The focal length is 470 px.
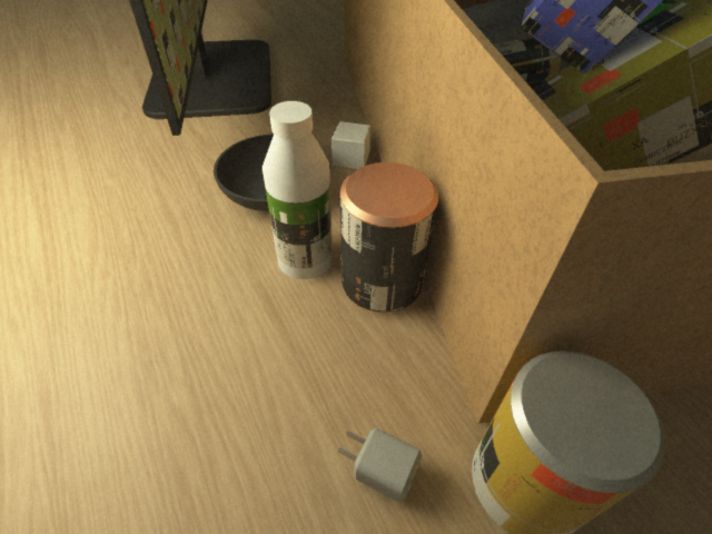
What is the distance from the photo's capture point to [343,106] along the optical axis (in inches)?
25.24

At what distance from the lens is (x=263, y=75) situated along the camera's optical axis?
26.67 inches

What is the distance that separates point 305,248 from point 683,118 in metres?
0.321

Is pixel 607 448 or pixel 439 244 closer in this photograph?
pixel 607 448

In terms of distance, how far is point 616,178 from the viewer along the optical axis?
17.9 centimetres

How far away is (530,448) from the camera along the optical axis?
22.4cm

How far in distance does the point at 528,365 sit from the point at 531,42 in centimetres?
45.5

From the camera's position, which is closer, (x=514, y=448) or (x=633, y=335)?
(x=514, y=448)

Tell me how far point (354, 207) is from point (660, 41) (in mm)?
268

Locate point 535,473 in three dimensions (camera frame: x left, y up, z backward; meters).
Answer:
(-0.088, -0.101, -0.229)

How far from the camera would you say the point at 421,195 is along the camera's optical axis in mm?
343

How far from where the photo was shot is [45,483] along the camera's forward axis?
0.310 meters

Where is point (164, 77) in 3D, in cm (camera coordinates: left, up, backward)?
(16.8, 16.7, -40.9)

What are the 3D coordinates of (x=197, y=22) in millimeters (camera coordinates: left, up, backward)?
(199, 307, -586)

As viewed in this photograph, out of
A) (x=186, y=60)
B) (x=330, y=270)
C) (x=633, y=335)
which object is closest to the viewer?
(x=633, y=335)

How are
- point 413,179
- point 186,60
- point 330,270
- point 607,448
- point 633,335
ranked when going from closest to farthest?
point 607,448, point 633,335, point 413,179, point 330,270, point 186,60

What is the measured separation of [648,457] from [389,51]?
15.59 inches

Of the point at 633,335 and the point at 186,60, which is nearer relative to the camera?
the point at 633,335

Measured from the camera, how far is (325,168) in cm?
36.2

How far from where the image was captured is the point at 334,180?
0.530 meters

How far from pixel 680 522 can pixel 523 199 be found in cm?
24.2

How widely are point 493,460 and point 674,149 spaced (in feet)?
0.992

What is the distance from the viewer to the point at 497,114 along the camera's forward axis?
0.822 ft
